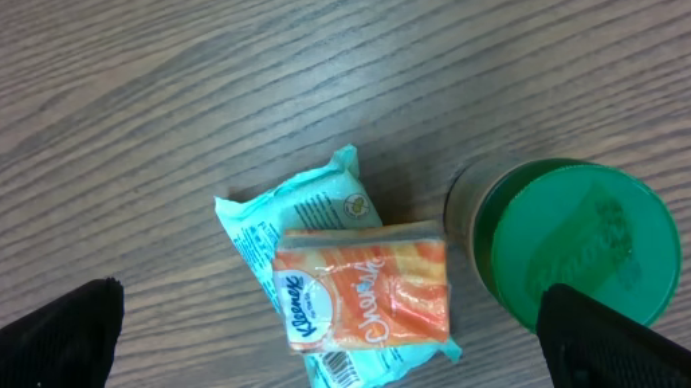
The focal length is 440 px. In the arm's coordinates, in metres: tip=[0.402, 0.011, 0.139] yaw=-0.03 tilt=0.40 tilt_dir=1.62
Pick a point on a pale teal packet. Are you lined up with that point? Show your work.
Pale teal packet: pixel (320, 200)
Going straight down, the gripper lands at: (342, 211)
Gap right in the picture ≈ -0.011 m
Gap up in the picture ≈ 0.006 m
Picture right, in the arm's axes = (cos(yaw), sin(yaw)) = (cos(-0.03), sin(-0.03)) = (1.000, -0.030)
Picture up, in the arm's axes = (-sin(yaw), cos(yaw)) = (0.030, 1.000)
Move = gap right × picture right + gap up × picture up = -0.011 × (1.000, -0.030) + 0.006 × (0.030, 1.000) = (-0.011, 0.006) m
Target = tip + move = (0.402, 0.011) + (-0.011, 0.006) = (0.391, 0.017) m
Distance to move = √((-0.011)² + 0.006²) = 0.013 m
Lined up (within 0.02 m)? 0.013 < 0.02, so yes
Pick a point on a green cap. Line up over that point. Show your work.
Green cap: pixel (585, 232)
Going straight down, the gripper lands at: (342, 211)
Gap right in the picture ≈ 0.087 m
Gap up in the picture ≈ 0.003 m
Picture right, in the arm's axes = (cos(yaw), sin(yaw)) = (cos(-0.03), sin(-0.03)) = (1.000, -0.030)
Picture up, in the arm's axes = (-sin(yaw), cos(yaw)) = (0.030, 1.000)
Move = gap right × picture right + gap up × picture up = 0.087 × (1.000, -0.030) + 0.003 × (0.030, 1.000) = (0.087, 0.000) m
Target = tip + move = (0.402, 0.011) + (0.087, 0.000) = (0.489, 0.011) m
Distance to move = √(0.087² + 0.000²) = 0.087 m
Lined up before the move (within 0.02 m)? 0.087 ≥ 0.02, so no
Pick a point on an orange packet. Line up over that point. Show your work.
Orange packet: pixel (358, 278)
Going straight down, the gripper lands at: (342, 211)
Gap right in the picture ≈ 0.008 m
Gap up in the picture ≈ -0.025 m
Picture right, in the arm's axes = (cos(yaw), sin(yaw)) = (cos(-0.03), sin(-0.03)) = (1.000, -0.030)
Picture up, in the arm's axes = (-sin(yaw), cos(yaw)) = (0.030, 1.000)
Move = gap right × picture right + gap up × picture up = 0.008 × (1.000, -0.030) + (-0.025) × (0.030, 1.000) = (0.007, -0.025) m
Target = tip + move = (0.402, 0.011) + (0.007, -0.025) = (0.409, -0.014) m
Distance to move = √(0.007² + (-0.025)²) = 0.026 m
Lined up before the move (within 0.02 m)? 0.026 ≥ 0.02, so no
